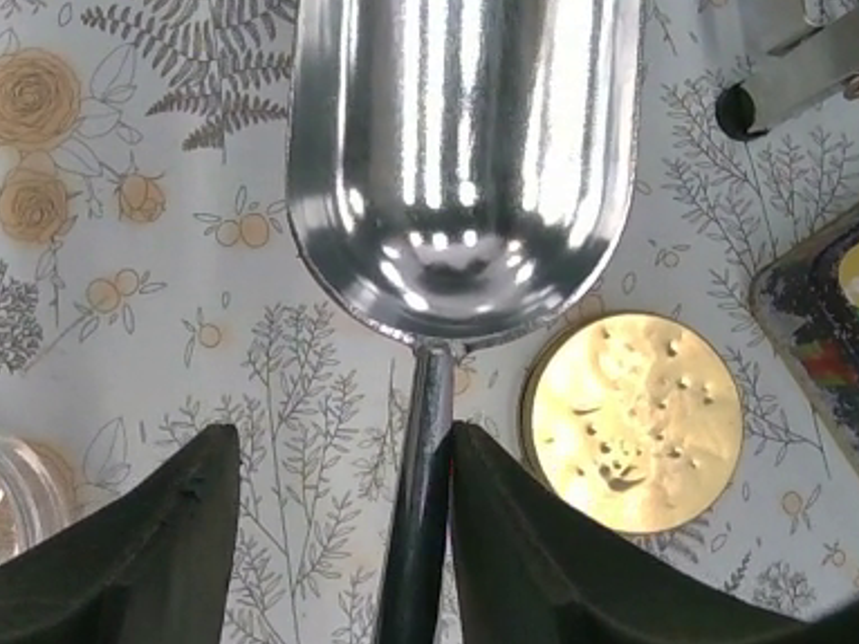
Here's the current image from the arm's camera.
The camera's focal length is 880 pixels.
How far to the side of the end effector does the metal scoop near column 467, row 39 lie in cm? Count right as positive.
+2.0
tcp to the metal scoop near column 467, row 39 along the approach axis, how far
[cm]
4.8
